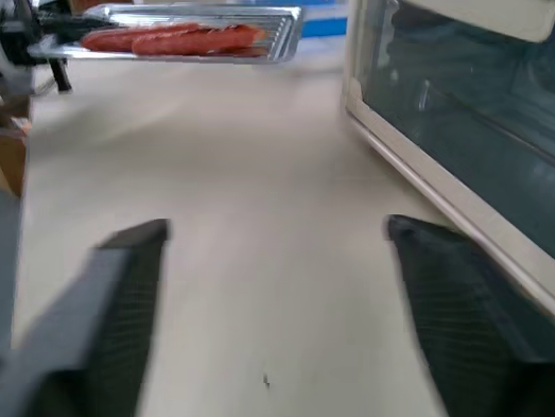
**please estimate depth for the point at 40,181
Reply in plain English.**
The depth of the point at 40,181 is 323 millimetres.

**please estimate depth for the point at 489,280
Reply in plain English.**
The depth of the point at 489,280 is 70 millimetres.

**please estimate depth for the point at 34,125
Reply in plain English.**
The depth of the point at 34,125 is 394 millimetres.

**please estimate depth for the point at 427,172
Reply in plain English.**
The depth of the point at 427,172 is 293 millimetres.

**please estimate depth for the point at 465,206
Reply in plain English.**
The depth of the point at 465,206 is 268 millimetres.

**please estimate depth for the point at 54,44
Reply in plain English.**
The depth of the point at 54,44 is 342 millimetres.

